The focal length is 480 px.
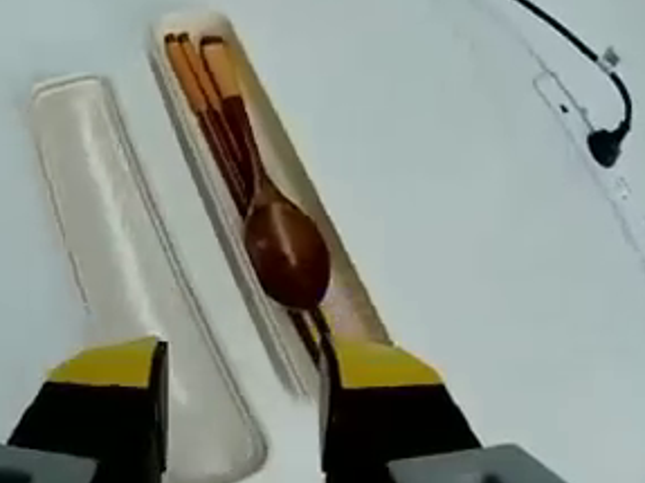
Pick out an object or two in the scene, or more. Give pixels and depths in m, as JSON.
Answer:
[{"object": "round white table", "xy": [457, 144], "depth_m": 0.326}, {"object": "dark wooden spoon", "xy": [286, 250], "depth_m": 0.228}, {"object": "light wooden cutlery case", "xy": [187, 25], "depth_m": 0.270}]

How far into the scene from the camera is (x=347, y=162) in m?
0.29

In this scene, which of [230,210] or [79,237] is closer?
[79,237]

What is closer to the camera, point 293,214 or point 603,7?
point 293,214

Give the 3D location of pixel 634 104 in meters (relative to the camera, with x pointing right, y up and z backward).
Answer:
(0.374, 0.130, -0.454)

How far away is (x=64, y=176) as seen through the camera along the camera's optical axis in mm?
226

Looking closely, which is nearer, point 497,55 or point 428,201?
point 428,201

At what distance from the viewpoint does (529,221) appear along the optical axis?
12.77 inches

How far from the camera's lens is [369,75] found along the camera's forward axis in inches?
12.72

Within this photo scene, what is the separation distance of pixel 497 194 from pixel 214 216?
197mm

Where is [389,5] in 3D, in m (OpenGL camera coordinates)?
(0.063, 0.193, -0.362)

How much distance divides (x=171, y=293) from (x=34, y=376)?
0.265 feet

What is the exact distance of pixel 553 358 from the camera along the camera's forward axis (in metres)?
0.29

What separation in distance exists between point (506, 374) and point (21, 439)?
269mm

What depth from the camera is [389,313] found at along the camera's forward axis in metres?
0.26

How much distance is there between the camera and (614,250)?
0.35 metres

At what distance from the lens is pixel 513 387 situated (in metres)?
0.27

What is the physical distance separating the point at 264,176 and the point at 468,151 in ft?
0.53
